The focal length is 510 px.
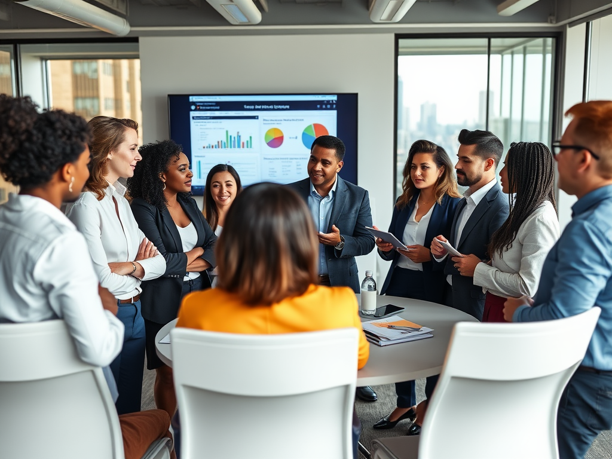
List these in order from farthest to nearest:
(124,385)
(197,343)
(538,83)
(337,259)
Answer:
1. (538,83)
2. (337,259)
3. (124,385)
4. (197,343)

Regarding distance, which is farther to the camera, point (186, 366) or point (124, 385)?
point (124, 385)

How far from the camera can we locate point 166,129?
5.52 metres

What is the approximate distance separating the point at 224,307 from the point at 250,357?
0.19 m

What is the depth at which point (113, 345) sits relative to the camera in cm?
140

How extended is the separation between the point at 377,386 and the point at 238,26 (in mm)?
3873

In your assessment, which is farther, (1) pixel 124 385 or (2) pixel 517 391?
(1) pixel 124 385

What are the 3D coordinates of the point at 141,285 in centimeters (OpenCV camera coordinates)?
(-89, 31, 275)

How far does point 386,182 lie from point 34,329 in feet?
15.0

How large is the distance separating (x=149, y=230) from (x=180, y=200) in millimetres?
353

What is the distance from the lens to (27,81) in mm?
5789

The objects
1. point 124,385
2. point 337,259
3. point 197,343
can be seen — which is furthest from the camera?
point 337,259

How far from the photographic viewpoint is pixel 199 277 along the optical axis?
9.78 feet

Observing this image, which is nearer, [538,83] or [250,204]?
[250,204]

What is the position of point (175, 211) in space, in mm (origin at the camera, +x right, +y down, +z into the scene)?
(-770, -104, 2988)

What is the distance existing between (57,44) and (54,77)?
14.9 inches

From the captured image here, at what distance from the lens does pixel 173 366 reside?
1.26m

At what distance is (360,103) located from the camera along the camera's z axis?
5.42 m

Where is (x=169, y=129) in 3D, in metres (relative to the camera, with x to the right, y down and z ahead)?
(-1.47, -1.07, 5.44)

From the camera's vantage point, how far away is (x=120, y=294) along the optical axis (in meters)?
2.30

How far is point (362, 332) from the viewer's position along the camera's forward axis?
1.56 m

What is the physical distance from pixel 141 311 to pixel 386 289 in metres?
1.46

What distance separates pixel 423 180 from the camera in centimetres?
317
